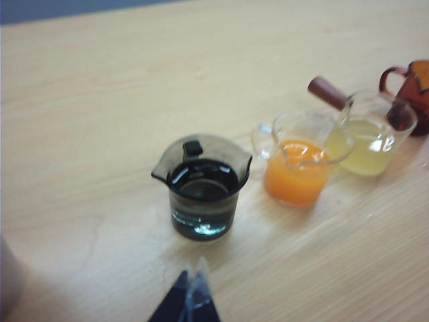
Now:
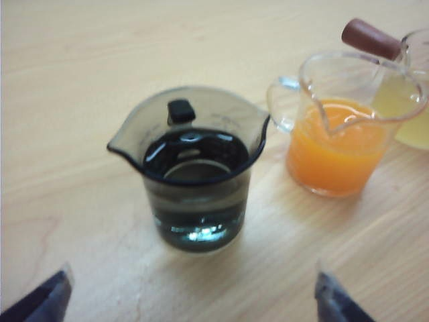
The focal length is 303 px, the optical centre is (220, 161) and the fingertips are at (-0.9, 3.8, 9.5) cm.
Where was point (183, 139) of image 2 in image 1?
[194, 167]
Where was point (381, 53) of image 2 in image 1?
[334, 104]
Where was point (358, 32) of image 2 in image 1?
[319, 88]
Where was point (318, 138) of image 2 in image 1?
[284, 169]
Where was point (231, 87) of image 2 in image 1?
[224, 121]
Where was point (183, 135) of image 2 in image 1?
[194, 164]
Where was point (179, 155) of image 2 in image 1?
[190, 176]
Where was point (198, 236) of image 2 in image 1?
[202, 230]
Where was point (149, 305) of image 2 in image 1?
[170, 273]
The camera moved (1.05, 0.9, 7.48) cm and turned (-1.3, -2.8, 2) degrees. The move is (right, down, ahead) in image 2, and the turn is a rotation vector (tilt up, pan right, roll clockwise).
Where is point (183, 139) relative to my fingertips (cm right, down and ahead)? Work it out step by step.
Match in image 1: (194, 167)
Lens distortion: small
Corrected for the turn = (194, 167) rotated by (1.3, 2.8, -2) degrees = (209, 161)
Disparity in x = 209 - 183 = 26 px
Pixels from centre = 209 - 220 = -11 px
Depth = (focal length * move right - pixels from centre * move ahead) / disparity = (303 * 1.05 - (-11) * 7.48) / 26 = (318.15 - (-82.28)) / 26 = 400.43 / 26 = 15.4 cm
Right of the camera = (x - centre x) * depth / focal length = (183 - 220) * 15.4 / 303 = -1.9 cm
Down from the camera = (y - centre y) * depth / focal length = (139 - 161) * 15.4 / 303 = -1.1 cm
Offset = (right, down, depth) - fingertips = (-1.9, -1.1, 15.4) - (-0.9, 3.8, 9.5) = (-1.0, -4.9, 5.9) cm
If I closed now, would that point be between the fingertips? no
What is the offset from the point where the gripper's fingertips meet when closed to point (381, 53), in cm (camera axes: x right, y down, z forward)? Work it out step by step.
Match in image 1: (334, 104)
Lens distortion: small
Corrected for the turn = (334, 104) rotated by (1.3, 2.8, -2) degrees = (350, 91)
Disparity in y = 91 - 53 = 38 px
Pixels from centre = 91 - 161 = -70 px
Depth = (focal length * move down - pixels from centre * move ahead) / disparity = (303 * 0.9 - (-70) * 7.48) / 38 = (272.7 - (-523.6)) / 38 = 796.3 / 38 = 21.0 cm
Right of the camera = (x - centre x) * depth / focal length = (381 - 220) * 21.0 / 303 = 11.2 cm
Down from the camera = (y - centre y) * depth / focal length = (53 - 161) * 21.0 / 303 = -7.5 cm
Offset = (right, down, depth) - fingertips = (11.2, -7.5, 21.0) - (-0.9, 3.8, 9.5) = (12.1, -11.3, 11.5) cm
If I closed now, would that point be between the fingertips? no
